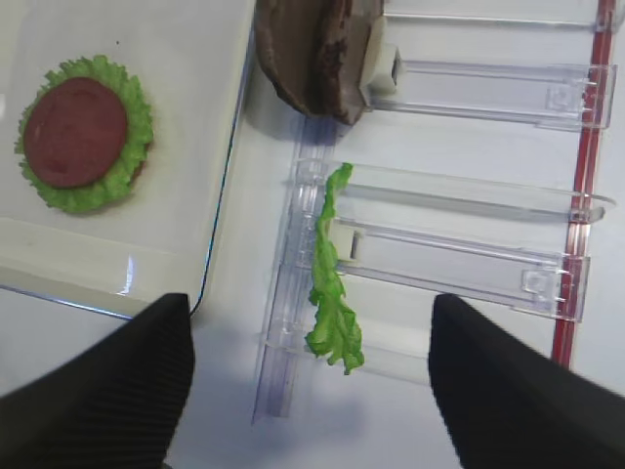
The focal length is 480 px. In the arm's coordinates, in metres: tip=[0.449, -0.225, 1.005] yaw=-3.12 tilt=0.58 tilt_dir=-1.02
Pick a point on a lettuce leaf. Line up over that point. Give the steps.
Lettuce leaf: pixel (332, 283)
Spot straight below the gripper: (406, 292)
Gap right in the picture ≈ -0.020 m
Gap up in the picture ≈ 0.006 m
Picture right, in the arm's axes = (cos(yaw), sin(yaw)) = (cos(-3.12), sin(-3.12)) = (-1.000, -0.022)
Picture up, in the arm's axes = (-sin(yaw), cos(yaw)) = (0.022, -1.000)
Move = gap right × picture right + gap up × picture up = -0.020 × (-1.000, -0.022) + 0.006 × (0.022, -1.000) = (0.020, -0.006) m
Target = tip + move = (0.449, -0.225) + (0.020, -0.006) = (0.469, -0.231) m
Distance to move = √(0.020² + (-0.006)²) = 0.021 m
Lined up before moving (within 0.02 m)? 0.021 ≥ 0.02, so no
